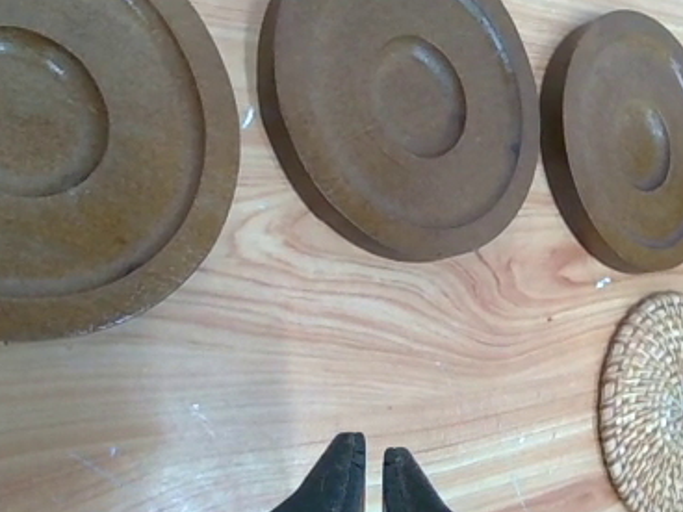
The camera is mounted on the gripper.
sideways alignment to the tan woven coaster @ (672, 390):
Right by 13.3 centimetres.
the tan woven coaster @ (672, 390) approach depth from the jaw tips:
12.2 centimetres.
